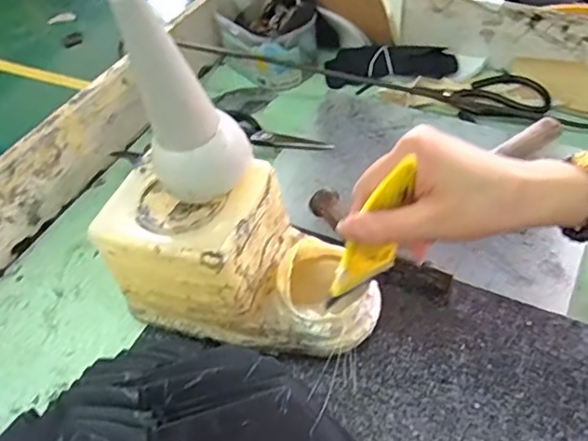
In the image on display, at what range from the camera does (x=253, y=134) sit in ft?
2.016

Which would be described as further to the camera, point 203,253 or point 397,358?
point 397,358

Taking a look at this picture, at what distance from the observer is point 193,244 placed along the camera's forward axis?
377mm

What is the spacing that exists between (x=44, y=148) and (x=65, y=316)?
0.162m

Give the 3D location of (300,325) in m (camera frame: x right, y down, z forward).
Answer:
(0.004, 0.076, 0.414)

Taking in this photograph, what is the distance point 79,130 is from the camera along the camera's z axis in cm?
58.3

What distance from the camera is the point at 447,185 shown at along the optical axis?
1.073 feet

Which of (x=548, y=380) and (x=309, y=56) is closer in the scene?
(x=548, y=380)

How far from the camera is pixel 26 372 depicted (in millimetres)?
482

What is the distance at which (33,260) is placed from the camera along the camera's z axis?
1.841 feet

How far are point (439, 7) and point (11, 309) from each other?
55.7cm

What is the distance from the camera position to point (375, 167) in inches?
13.76

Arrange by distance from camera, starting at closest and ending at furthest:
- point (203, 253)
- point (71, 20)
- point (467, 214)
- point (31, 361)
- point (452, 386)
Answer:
point (467, 214) → point (203, 253) → point (452, 386) → point (31, 361) → point (71, 20)

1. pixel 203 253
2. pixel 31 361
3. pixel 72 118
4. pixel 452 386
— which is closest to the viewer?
pixel 203 253

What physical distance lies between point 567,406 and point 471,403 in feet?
0.212

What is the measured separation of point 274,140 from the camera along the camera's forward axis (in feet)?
1.969

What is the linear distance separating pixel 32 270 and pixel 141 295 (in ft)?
0.586

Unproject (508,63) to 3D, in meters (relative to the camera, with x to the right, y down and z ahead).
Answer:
(0.253, -0.185, 0.673)

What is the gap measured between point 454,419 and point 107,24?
2033 mm

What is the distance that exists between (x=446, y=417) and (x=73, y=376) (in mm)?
301

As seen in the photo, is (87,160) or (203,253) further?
(87,160)

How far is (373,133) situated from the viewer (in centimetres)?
59.5

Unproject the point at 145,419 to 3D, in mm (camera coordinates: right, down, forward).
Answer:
(-83, 111, 321)
